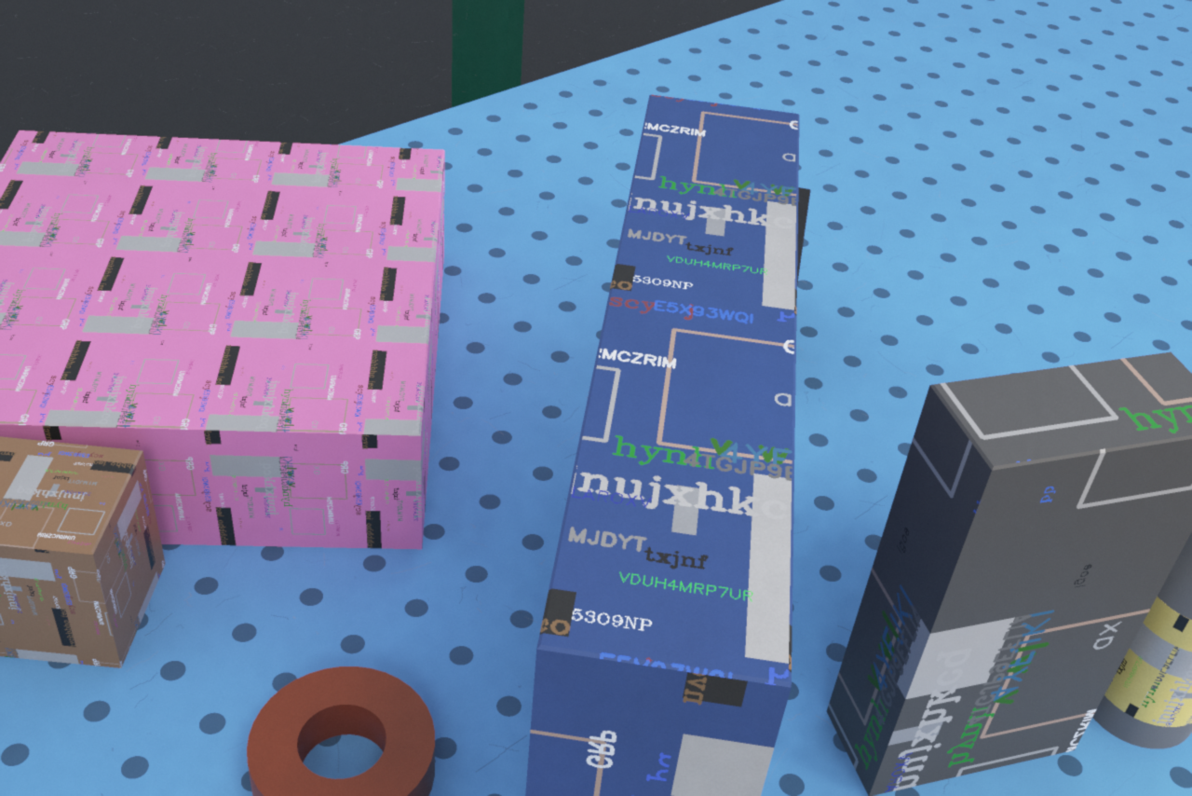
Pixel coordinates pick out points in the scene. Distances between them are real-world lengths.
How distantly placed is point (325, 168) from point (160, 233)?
0.096m

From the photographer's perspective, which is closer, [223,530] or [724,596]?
[724,596]

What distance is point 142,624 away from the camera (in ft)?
1.753

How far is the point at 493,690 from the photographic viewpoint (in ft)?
1.717

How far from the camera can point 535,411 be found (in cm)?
65.3

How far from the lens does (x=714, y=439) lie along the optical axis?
1.136 feet

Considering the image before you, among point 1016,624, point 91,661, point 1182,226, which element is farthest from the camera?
point 1182,226

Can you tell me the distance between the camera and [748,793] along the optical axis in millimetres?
315

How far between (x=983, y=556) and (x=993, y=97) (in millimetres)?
626

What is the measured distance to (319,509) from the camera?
55.8 cm

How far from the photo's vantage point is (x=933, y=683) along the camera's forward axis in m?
0.458

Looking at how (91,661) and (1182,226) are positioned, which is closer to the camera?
(91,661)

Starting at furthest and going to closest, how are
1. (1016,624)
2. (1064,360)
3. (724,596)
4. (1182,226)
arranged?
(1182,226), (1064,360), (1016,624), (724,596)

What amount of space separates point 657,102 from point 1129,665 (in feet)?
0.927

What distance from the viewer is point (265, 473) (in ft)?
1.780

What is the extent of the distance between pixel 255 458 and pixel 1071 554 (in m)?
0.315

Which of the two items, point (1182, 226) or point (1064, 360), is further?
point (1182, 226)

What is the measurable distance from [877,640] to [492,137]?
0.490 meters

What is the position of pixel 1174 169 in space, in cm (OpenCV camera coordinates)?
(39.5, -15.6, 89.5)

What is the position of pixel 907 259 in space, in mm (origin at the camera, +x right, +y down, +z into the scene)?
(186, -83, 784)

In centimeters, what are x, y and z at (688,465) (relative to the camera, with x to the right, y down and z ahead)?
(2.4, 1.7, 33.8)

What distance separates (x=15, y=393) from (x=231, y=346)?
88 millimetres

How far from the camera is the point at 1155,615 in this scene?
49.1 centimetres
